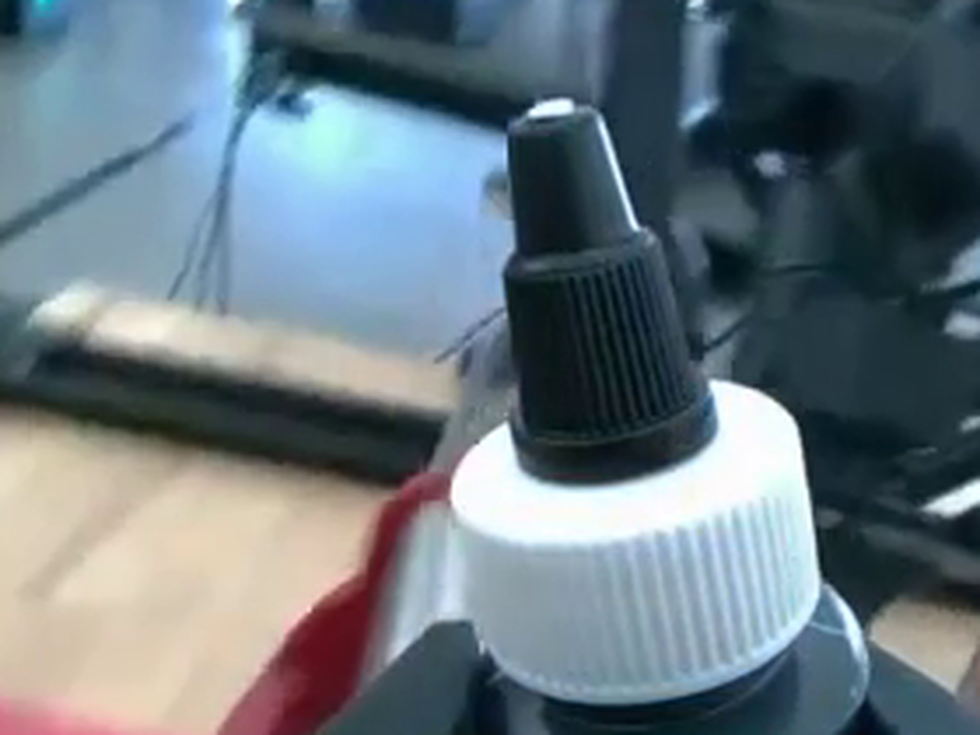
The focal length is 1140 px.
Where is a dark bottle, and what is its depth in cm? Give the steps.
Pixel: (670, 638)
Edge pixels: (474, 625), (821, 581)
Apparent size = sqrt((821 - 474)^2 + (625 - 581)^2) = 350 px
Real size ≈ 2.6 cm
Distance = focal length * real size / apparent size = 1140 * 2.6 / 350 = 8.5 cm
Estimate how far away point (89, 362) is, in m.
0.683
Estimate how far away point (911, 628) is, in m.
0.634
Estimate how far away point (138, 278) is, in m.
2.703
